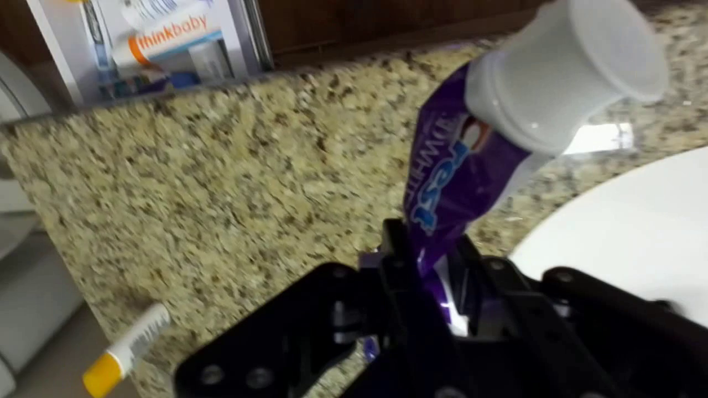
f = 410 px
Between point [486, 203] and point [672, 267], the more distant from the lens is point [672, 267].
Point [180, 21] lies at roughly 45 centimeters from the camera.
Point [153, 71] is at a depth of 48 centimeters.
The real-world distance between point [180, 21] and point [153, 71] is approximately 7 centimeters.
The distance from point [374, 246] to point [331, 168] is 9 centimeters.
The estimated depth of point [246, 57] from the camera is 43 centimeters.
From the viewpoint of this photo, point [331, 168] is 38 centimeters away.
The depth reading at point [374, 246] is 41 centimeters.
